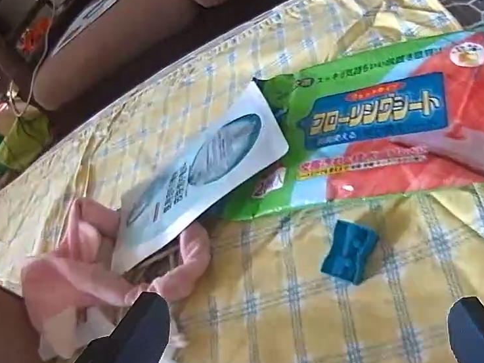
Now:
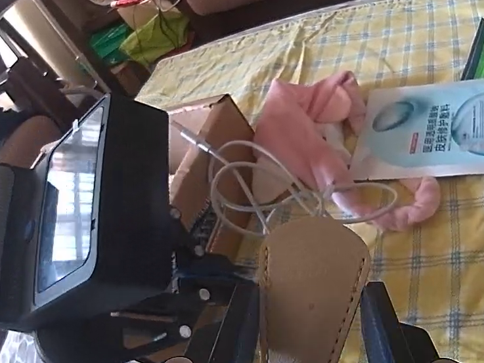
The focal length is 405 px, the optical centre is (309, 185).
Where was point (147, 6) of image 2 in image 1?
[6, 113]
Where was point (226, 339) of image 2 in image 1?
on the gripper
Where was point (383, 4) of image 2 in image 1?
[167, 81]
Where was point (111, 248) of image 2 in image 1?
moved
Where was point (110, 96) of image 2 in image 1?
moved
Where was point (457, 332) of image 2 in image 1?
out of view
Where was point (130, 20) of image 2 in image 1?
out of view
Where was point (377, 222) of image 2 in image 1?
out of view
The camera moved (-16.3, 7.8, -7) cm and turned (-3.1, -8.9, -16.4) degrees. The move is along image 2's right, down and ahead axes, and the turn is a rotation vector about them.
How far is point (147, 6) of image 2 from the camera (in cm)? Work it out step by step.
Same point in image 1: (6, 113)
Lens distortion: too large to triangulate
Depth ≈ 131.7 cm
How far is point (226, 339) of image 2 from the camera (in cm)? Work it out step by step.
Same point in image 1: it moves with the camera, so can't triangulate
Depth ≈ 9.0 cm
